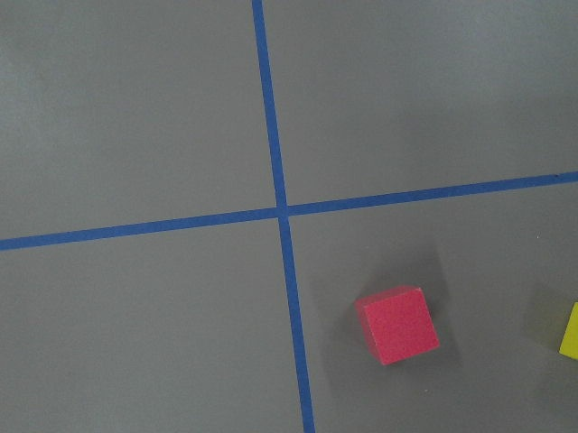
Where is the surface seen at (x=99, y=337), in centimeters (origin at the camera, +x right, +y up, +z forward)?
(-17.1, -10.8, 38.0)

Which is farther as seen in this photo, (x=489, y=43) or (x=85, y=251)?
(x=489, y=43)

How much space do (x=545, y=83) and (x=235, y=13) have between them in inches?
12.37

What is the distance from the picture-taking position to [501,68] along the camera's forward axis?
1.358 feet

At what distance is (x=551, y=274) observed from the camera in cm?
39.5

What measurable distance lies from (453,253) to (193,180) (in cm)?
25.4

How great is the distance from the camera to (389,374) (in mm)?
382

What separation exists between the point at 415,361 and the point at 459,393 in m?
0.049

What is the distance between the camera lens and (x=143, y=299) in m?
0.384

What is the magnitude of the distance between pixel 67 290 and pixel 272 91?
0.266 meters

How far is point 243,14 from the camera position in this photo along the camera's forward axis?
414 mm

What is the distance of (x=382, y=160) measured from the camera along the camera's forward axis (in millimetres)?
402

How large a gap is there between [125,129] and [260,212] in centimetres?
15.2

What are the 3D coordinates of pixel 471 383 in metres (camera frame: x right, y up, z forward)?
(0.167, -0.152, 0.383)

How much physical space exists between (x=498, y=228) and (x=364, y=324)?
16.0cm

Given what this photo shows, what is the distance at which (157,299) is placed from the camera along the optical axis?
1.260 ft

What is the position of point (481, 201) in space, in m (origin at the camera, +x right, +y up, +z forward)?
(0.184, 0.016, 0.400)

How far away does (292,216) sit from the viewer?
39.5 centimetres

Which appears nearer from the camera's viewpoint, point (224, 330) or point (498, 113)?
point (224, 330)

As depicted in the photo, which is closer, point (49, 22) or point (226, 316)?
point (226, 316)

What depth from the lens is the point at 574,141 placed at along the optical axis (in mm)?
408
